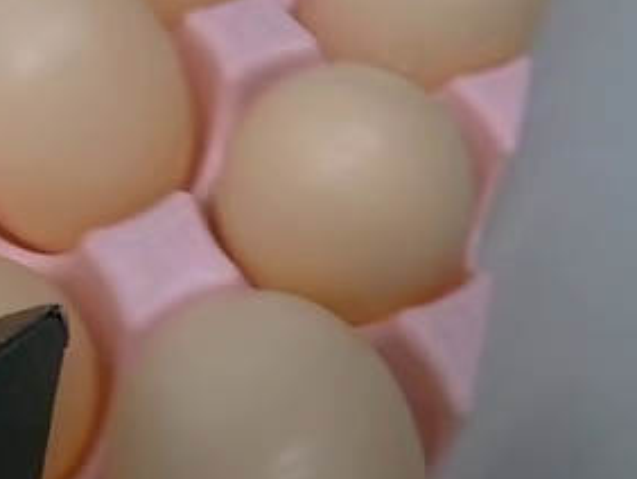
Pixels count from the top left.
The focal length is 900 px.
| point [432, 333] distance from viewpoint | 0.121 m |
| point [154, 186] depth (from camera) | 0.132 m |
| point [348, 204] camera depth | 0.118 m |
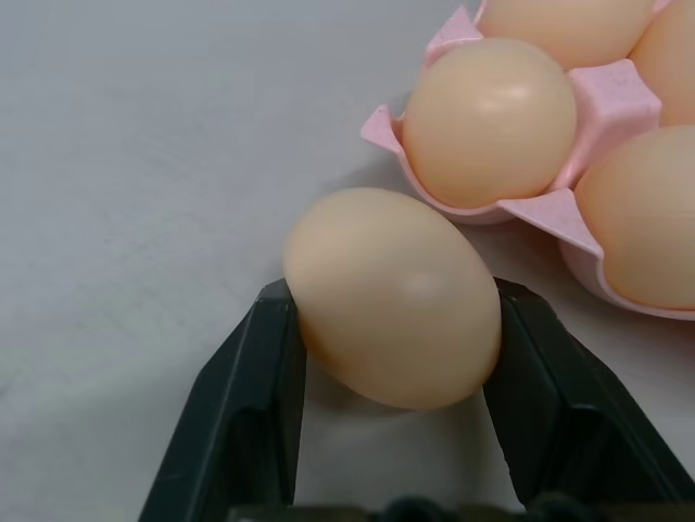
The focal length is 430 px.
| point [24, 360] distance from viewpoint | 0.092 m |
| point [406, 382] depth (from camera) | 0.076 m |
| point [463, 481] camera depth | 0.084 m |
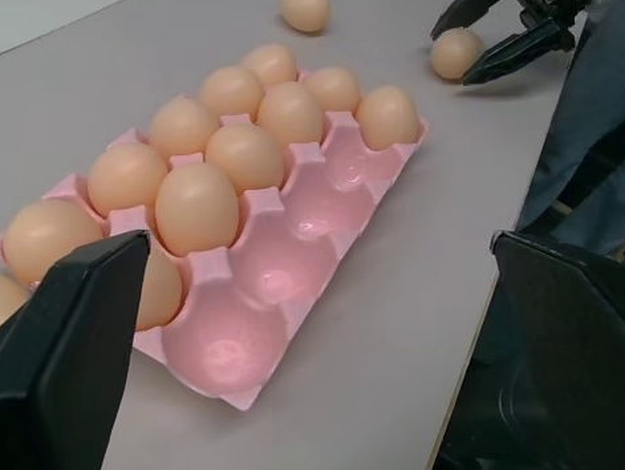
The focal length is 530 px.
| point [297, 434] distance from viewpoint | 0.211 m |
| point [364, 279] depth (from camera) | 0.274 m |
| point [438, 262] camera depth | 0.291 m |
